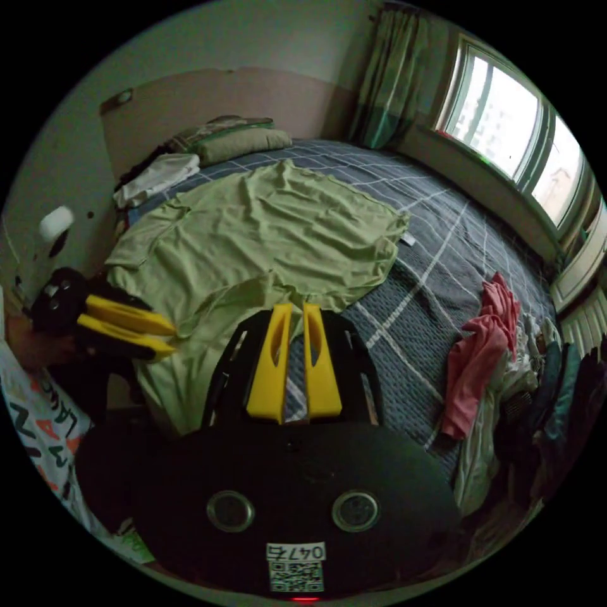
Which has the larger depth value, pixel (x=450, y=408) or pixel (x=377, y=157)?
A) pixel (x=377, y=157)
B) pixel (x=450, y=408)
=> A
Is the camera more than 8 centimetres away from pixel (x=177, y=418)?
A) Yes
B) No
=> A
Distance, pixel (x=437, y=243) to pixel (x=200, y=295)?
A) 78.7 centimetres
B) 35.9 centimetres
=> A
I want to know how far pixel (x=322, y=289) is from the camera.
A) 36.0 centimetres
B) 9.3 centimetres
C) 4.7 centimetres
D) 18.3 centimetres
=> A
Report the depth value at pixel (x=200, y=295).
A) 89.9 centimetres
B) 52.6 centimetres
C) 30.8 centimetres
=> C
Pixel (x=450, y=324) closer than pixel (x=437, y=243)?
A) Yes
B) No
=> A
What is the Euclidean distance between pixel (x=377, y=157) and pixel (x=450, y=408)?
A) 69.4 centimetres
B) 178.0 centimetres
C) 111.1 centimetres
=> B
